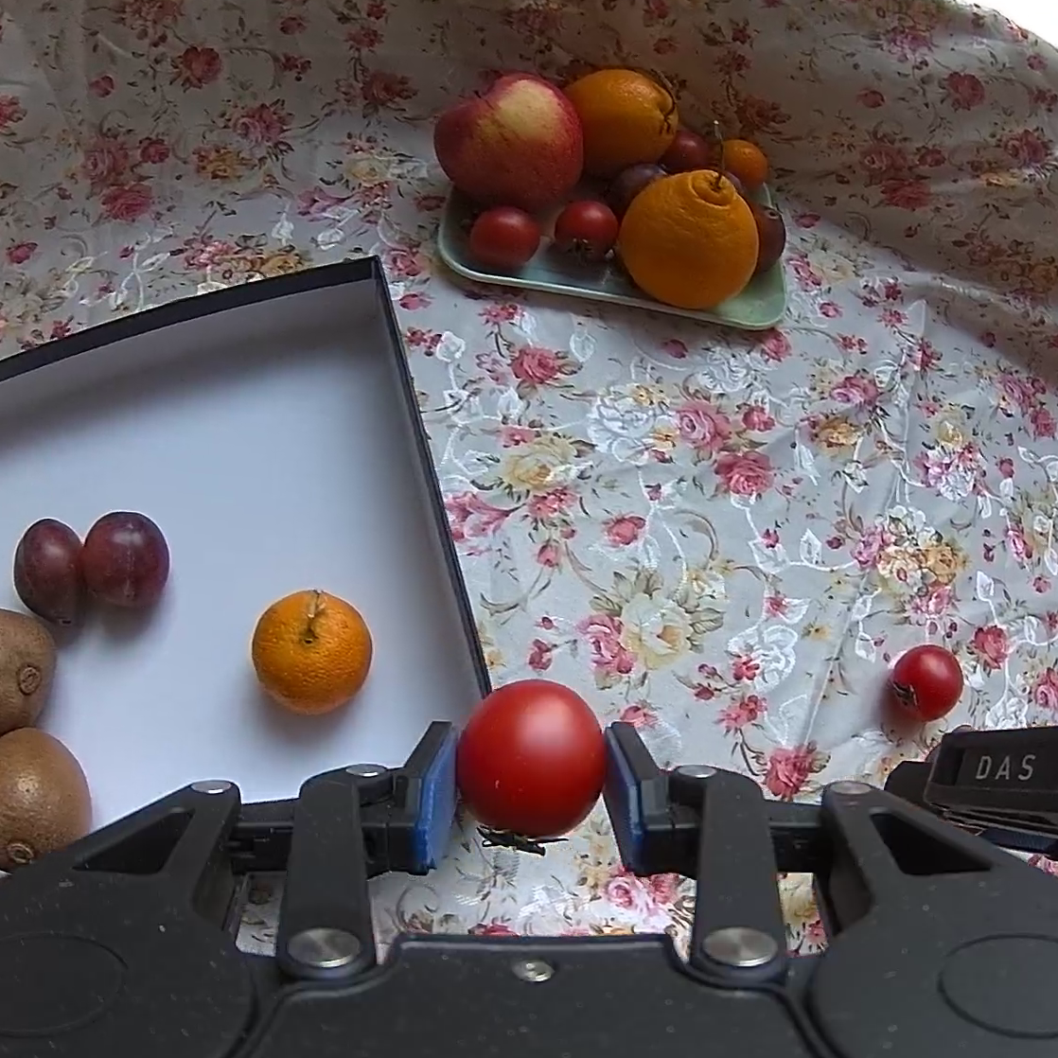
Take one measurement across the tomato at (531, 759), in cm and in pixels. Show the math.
True size: about 3.2 cm
Edges: (516, 835), (548, 681)
Size in the image = sqrt((548 - 516)^2 + (835 - 681)^2) = 157 px
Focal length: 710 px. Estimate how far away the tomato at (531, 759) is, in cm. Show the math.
Distance = focal length * true size / size in the image = 710 * 3.2 / 157 = 14.5 cm
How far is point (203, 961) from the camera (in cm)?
5.4
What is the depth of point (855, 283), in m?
0.365
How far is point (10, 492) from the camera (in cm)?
25.3
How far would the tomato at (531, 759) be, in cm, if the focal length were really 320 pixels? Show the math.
Distance = focal length * true size / size in the image = 320 * 3.2 / 157 = 6.5 cm
